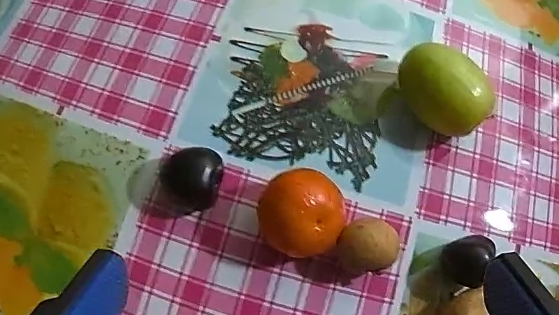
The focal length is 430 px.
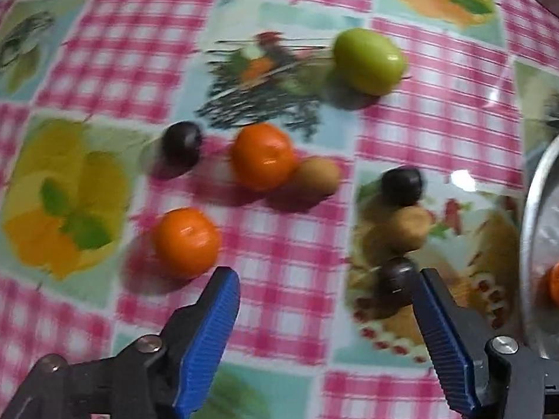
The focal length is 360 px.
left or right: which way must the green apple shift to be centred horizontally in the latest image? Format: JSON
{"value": "left"}
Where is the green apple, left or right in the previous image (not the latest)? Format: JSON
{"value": "right"}
